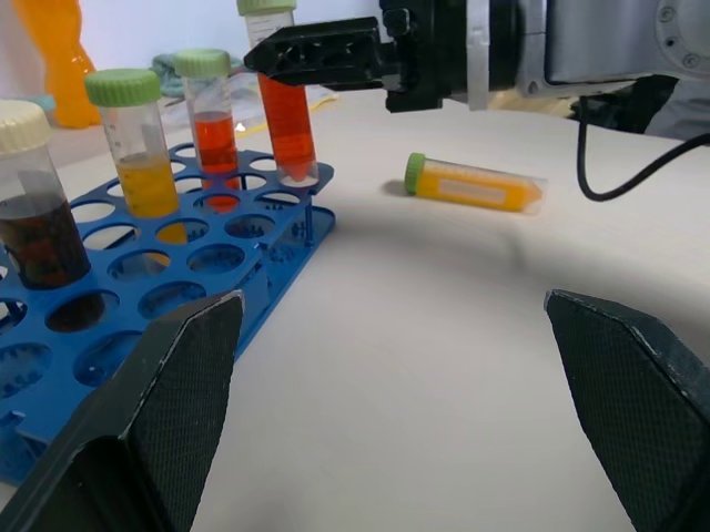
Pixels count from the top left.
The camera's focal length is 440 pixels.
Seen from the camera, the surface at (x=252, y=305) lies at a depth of 0.235m.
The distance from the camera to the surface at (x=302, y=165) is 0.288m.
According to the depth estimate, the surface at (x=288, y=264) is 0.285m from the camera.
